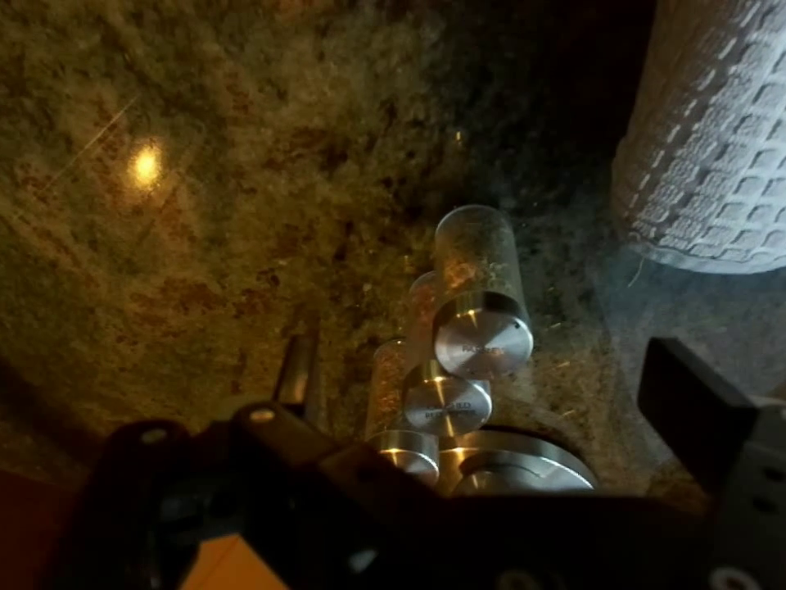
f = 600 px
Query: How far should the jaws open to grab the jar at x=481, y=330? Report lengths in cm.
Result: Somewhere near 3.9 centimeters.
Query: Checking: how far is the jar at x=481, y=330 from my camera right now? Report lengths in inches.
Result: That's 10.3 inches.
